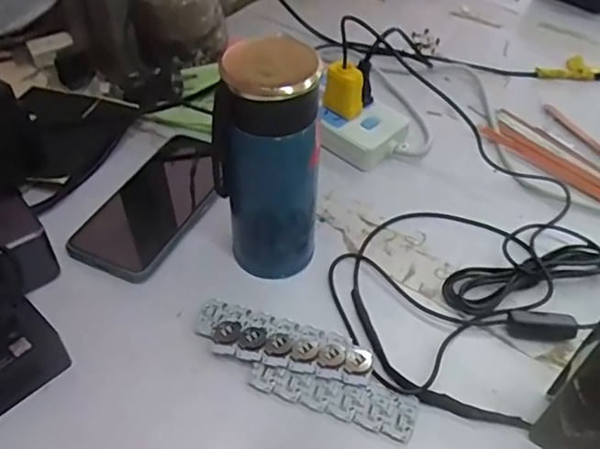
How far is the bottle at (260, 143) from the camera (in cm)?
39.8
